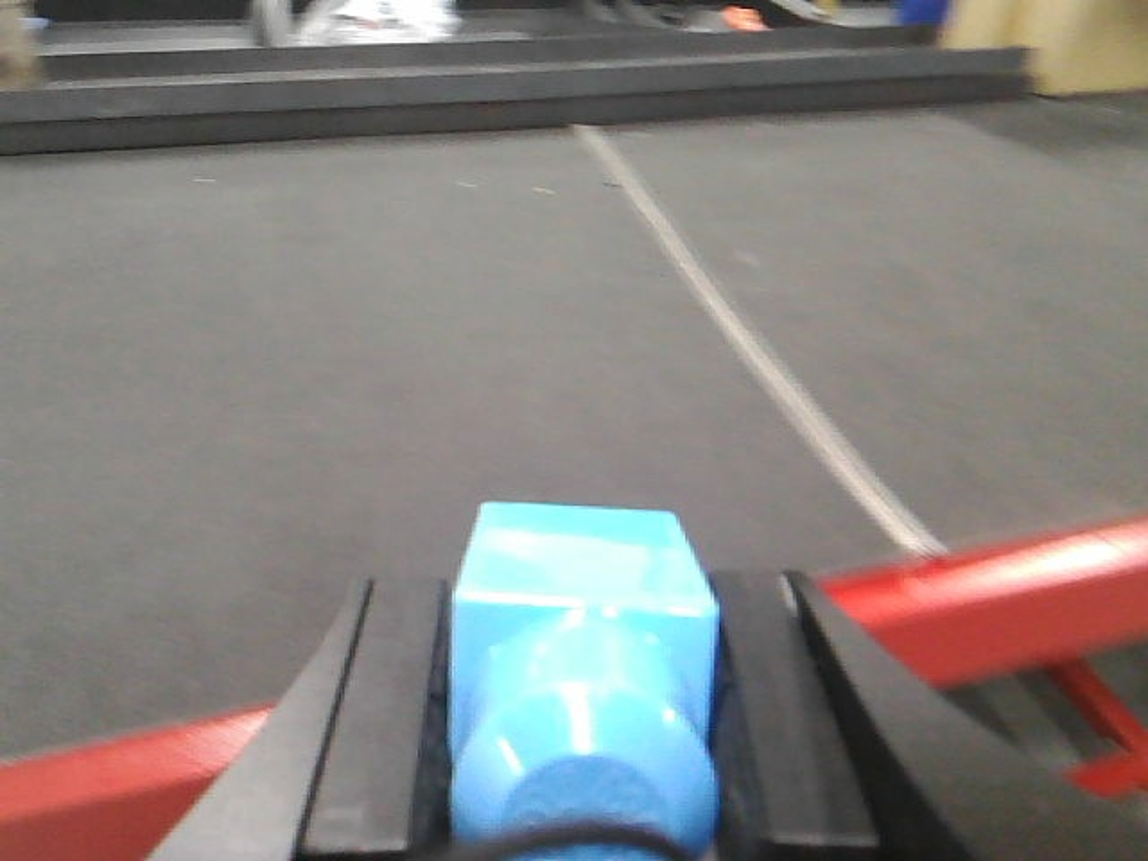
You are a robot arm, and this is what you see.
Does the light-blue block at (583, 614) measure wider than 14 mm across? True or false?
true
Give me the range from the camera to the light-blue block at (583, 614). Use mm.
98
